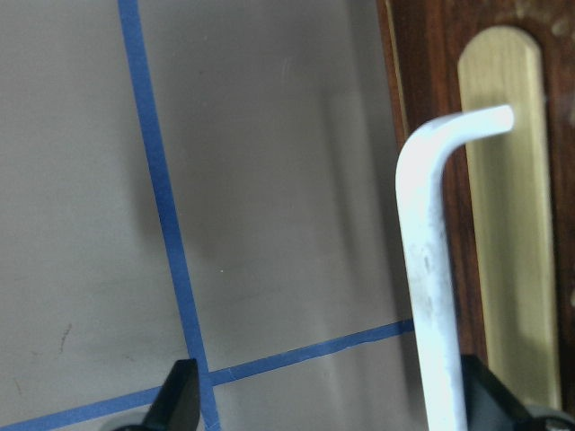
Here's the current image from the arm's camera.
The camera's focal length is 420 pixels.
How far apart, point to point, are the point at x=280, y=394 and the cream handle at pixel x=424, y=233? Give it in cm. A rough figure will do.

20 cm

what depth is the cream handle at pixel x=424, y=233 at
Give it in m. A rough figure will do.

0.13 m

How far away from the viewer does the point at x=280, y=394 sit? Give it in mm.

284 mm

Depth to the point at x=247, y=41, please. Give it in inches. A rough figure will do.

10 in

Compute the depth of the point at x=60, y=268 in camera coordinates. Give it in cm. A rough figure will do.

23 cm

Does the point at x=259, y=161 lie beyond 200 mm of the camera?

Yes

